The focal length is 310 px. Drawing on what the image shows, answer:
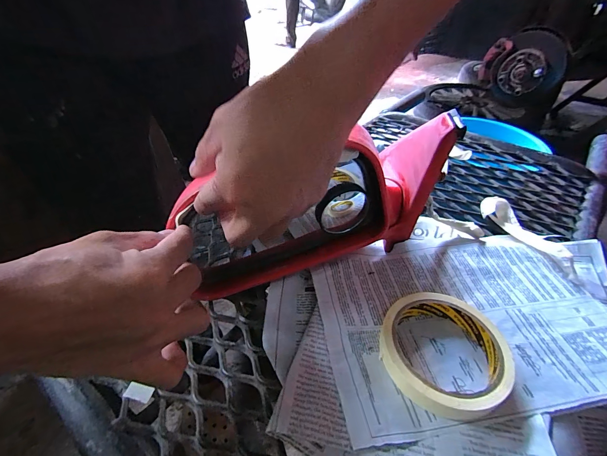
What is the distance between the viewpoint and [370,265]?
329mm

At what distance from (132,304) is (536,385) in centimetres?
29.0

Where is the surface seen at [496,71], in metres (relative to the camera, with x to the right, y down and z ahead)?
(0.728, -0.587, 1.175)

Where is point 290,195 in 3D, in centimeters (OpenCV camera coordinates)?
(-0.7, -1.8, 17.1)

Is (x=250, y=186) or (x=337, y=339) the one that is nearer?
(x=250, y=186)

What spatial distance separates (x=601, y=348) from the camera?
26.5cm

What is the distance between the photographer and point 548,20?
1151mm

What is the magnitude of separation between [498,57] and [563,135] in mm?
1504

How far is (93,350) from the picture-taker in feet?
0.530

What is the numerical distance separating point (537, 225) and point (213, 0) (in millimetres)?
467

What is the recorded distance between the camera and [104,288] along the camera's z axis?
153 millimetres

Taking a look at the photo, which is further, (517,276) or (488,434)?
(517,276)

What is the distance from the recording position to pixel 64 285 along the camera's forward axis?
0.488 feet

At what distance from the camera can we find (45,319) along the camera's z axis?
0.144 metres

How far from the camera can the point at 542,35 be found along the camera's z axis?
1.168m

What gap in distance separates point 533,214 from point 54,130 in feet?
1.892

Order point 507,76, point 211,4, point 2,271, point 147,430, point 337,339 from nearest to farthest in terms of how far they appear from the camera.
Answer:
1. point 2,271
2. point 147,430
3. point 337,339
4. point 211,4
5. point 507,76

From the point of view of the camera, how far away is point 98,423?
0.207 meters

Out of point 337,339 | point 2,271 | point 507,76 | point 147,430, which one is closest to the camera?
point 2,271

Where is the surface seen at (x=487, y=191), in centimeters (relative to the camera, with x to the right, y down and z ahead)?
(26.9, -5.3, 45.5)

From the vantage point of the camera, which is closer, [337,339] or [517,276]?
[337,339]

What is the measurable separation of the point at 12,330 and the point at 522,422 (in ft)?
1.017

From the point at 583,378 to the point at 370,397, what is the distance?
0.567ft
